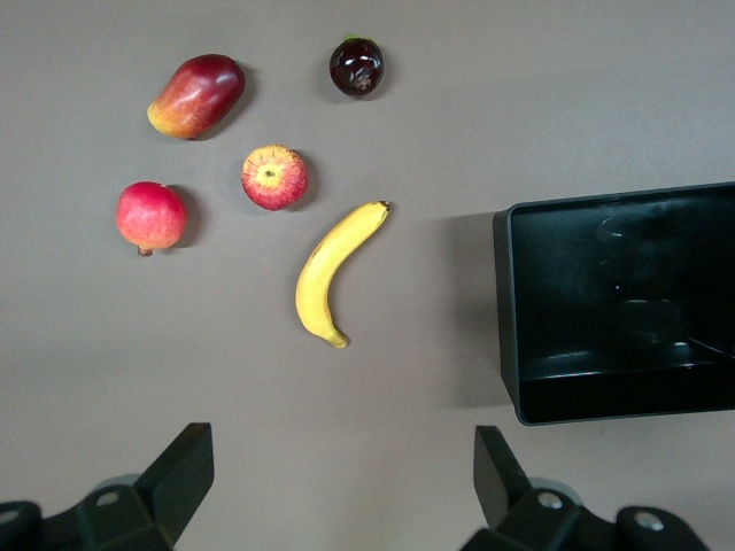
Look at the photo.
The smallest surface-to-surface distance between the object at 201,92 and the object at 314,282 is 18 cm.
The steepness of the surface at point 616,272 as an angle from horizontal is 0°.
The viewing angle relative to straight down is 9°.
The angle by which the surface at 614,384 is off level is 88°.
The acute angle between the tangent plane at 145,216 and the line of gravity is 77°.
